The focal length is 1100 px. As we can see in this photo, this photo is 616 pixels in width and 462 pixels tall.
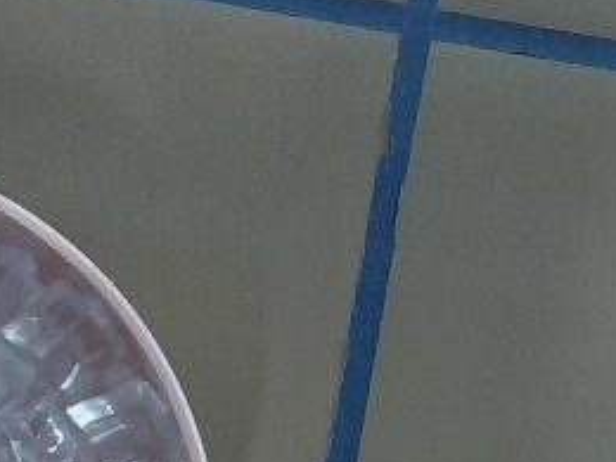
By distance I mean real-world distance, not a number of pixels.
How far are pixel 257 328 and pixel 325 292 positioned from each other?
0.082 feet

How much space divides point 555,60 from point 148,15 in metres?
0.134

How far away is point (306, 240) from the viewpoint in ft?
1.169

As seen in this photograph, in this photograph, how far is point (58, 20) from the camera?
1.186 ft

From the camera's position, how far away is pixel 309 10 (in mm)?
361

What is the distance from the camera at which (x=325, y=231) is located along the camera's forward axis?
35.6 centimetres

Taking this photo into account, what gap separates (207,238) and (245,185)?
21 millimetres

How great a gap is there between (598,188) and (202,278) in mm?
132

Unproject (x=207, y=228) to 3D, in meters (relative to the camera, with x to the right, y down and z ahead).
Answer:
(-0.033, -0.001, 0.357)

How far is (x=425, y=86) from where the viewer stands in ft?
1.179

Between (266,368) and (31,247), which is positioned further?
(266,368)

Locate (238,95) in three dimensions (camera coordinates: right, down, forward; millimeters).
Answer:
(-23, -44, 359)

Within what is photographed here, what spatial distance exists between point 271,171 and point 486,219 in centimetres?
7.2

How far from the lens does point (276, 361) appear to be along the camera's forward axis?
354 millimetres

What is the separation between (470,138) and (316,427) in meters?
0.107

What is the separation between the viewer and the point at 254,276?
356mm

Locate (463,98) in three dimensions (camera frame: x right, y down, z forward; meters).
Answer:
(0.051, -0.043, 0.359)

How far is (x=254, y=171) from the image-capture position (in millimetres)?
358

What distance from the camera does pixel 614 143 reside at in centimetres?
35.8

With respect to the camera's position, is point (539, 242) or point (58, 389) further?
point (539, 242)
